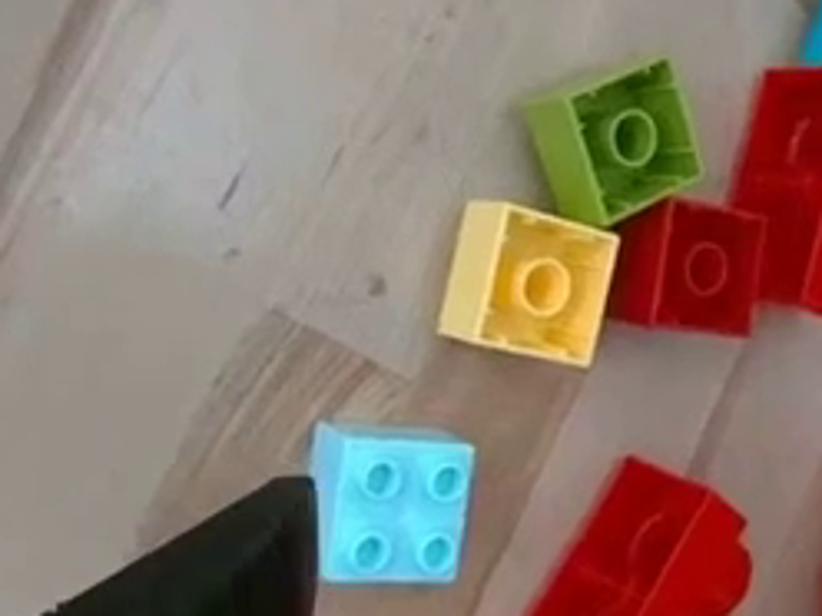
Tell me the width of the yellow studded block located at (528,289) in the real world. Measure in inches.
1.4 in
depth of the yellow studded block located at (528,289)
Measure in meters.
0.248 m
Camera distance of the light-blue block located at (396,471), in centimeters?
23.1 cm
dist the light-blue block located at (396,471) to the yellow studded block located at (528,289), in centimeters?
5.2 cm
